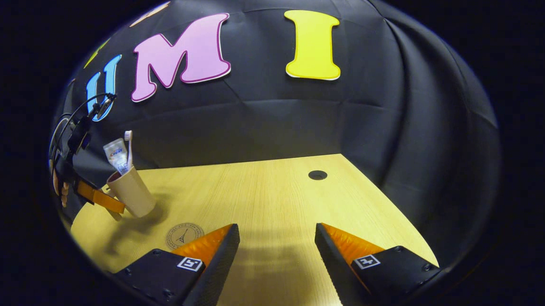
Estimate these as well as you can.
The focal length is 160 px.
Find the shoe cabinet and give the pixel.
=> Shoe cabinet not found
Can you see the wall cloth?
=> Yes
